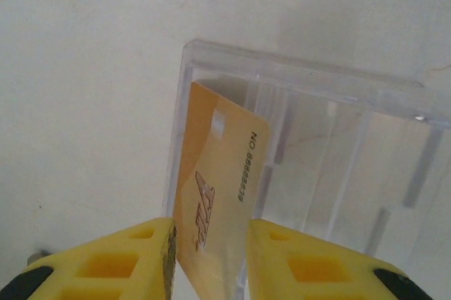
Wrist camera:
**Question:** What distance lies between the case at pixel [340, 142] and the tips of the gripper in cm? Answer in JSON.
**Answer:** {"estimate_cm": 7.2}

